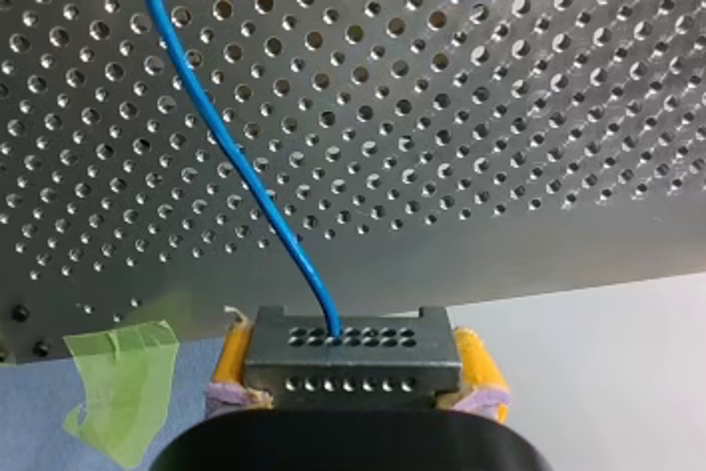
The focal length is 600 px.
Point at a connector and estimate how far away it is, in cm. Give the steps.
Location: (344, 354)
Endpoints: (246, 356), (461, 359)
Apparent size = sqrt((461 - 246)^2 + (359 - 356)^2) = 215 px
Real size: about 4.0 cm
Depth = focal length * real size / apparent size = 600 * 4.0 / 215 = 11.2 cm
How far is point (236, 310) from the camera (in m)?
0.38
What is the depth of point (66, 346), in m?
0.40
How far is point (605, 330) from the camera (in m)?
0.47
